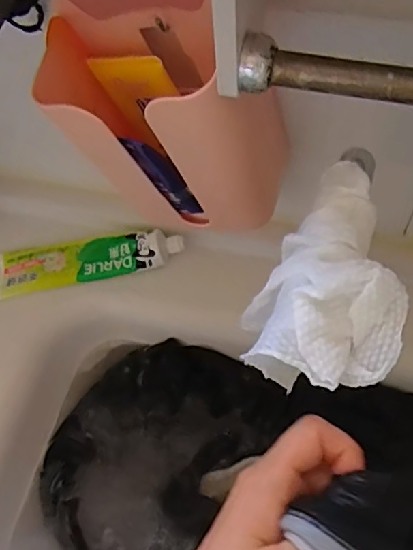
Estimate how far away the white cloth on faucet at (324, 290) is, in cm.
27.1
